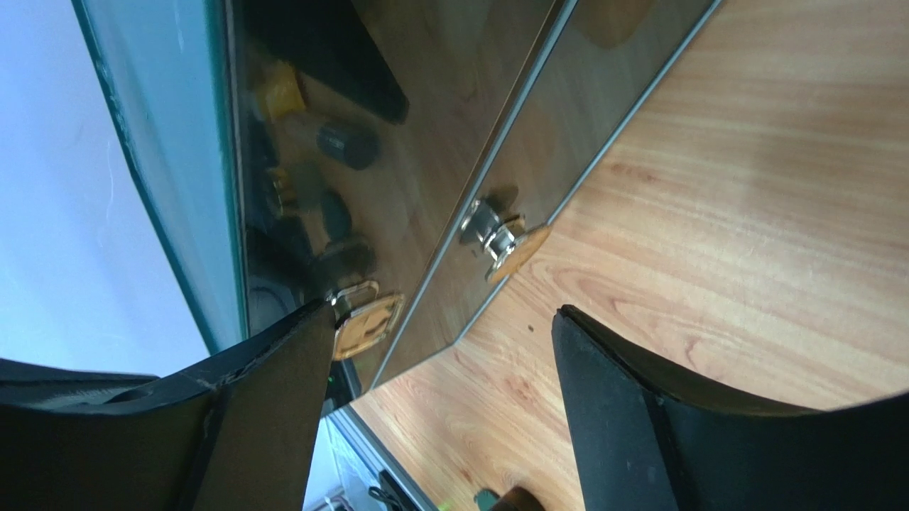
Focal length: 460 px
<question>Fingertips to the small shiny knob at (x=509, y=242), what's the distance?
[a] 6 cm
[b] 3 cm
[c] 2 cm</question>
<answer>[a]</answer>
